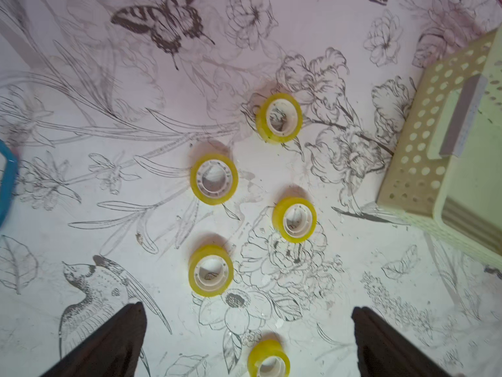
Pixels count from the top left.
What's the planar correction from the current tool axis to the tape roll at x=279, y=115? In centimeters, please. right by 3.2 cm, up by 4.9 cm
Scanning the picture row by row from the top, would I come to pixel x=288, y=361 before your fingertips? no
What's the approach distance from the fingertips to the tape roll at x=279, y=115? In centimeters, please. 19.8 cm
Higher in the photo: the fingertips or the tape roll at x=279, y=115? the tape roll at x=279, y=115
